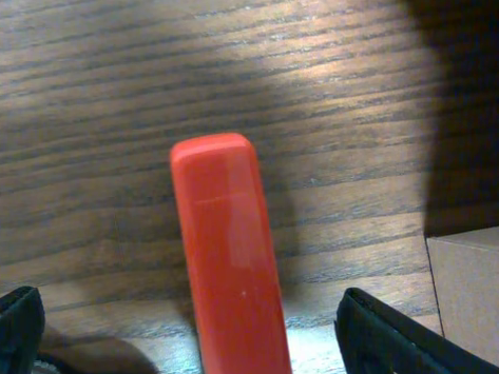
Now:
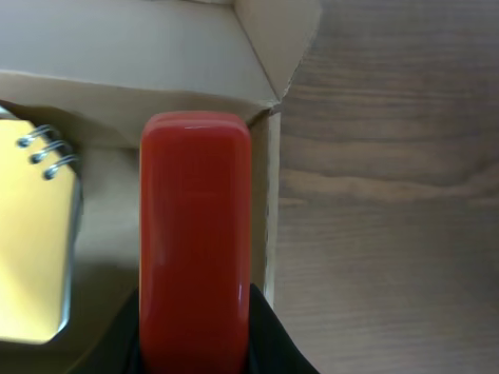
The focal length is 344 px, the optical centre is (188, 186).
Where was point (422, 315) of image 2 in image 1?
out of view
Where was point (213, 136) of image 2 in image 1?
moved
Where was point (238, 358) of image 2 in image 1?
on the gripper
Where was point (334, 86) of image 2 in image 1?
out of view
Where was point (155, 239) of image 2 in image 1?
moved
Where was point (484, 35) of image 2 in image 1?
out of view
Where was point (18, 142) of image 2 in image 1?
out of view
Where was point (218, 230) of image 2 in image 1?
moved
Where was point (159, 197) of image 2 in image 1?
moved
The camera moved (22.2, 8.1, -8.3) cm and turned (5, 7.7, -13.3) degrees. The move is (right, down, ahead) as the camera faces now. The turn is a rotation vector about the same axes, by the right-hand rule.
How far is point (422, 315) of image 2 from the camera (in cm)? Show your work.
Same point in image 1: out of view, so can't triangulate
Estimated depth ≈ 24.9 cm
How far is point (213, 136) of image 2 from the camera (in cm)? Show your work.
Same point in image 1: it moved, so can't triangulate
Estimated depth ≈ 6.3 cm
